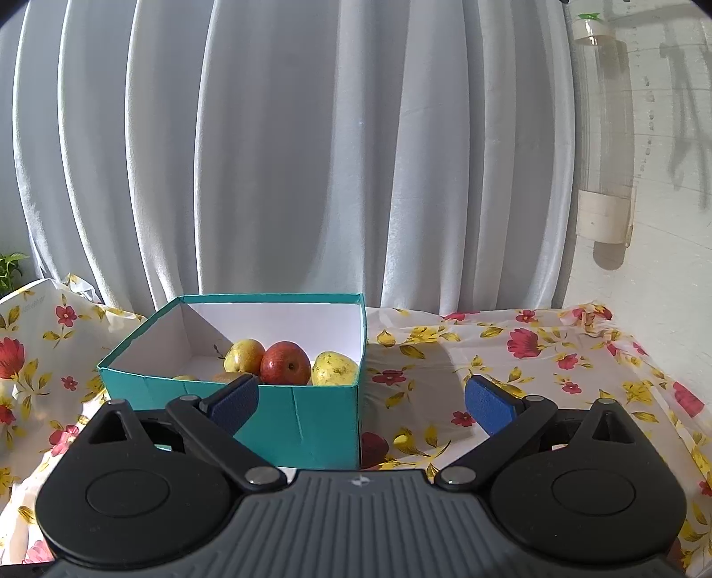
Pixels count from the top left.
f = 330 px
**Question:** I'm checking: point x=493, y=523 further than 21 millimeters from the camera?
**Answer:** yes

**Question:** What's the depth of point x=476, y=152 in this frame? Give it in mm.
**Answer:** 522 millimeters

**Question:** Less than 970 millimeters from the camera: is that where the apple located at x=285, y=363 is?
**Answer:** yes

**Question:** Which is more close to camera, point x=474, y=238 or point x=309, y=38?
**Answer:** point x=309, y=38

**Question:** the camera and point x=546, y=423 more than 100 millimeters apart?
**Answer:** no

